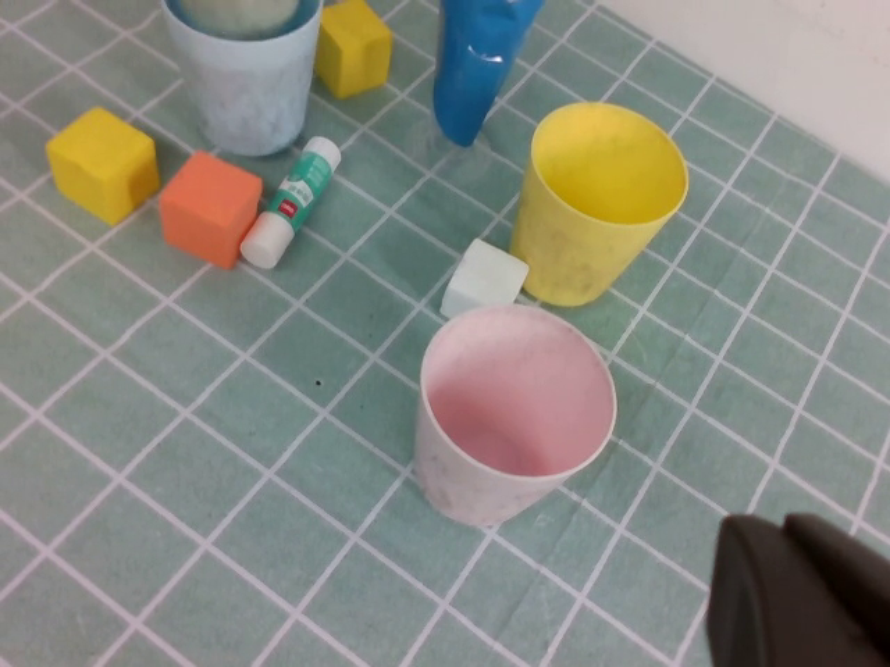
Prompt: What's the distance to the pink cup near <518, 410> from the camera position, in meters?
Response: 0.399 meters.

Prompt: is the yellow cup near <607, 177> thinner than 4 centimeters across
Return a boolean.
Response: False

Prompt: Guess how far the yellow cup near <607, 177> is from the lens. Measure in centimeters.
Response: 45.6 centimeters.

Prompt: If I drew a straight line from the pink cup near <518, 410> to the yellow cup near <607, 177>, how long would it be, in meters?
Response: 0.145 meters.

